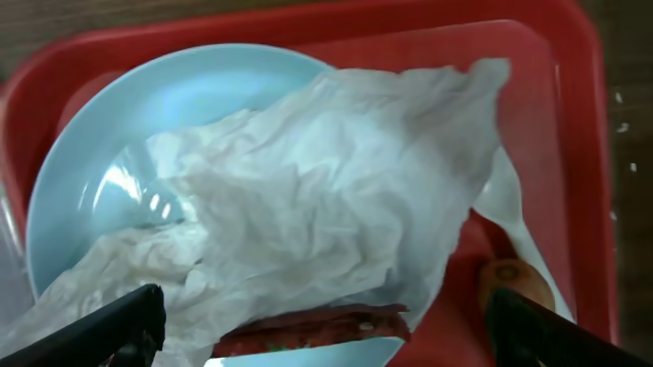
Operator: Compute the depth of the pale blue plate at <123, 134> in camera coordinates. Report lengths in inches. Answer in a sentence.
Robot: The camera sees the pale blue plate at <123, 134> at a depth of 6.0in.
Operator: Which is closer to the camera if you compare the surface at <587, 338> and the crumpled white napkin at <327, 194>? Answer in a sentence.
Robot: Measured from the camera, the closer of the surface at <587, 338> and the crumpled white napkin at <327, 194> is the surface at <587, 338>.
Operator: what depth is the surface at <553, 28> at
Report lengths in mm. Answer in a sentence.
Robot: From the viewpoint of this photo, the surface at <553, 28> is 180mm away.
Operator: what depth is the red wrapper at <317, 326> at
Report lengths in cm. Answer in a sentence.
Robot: From the viewpoint of this photo, the red wrapper at <317, 326> is 14.4cm away.
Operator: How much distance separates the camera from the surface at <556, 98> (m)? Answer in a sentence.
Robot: In this image, the depth of the surface at <556, 98> is roughly 0.192m.
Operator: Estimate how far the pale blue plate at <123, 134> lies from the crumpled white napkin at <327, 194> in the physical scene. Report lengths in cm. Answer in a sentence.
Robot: The 3D distance between the crumpled white napkin at <327, 194> and the pale blue plate at <123, 134> comes to 9.8cm.
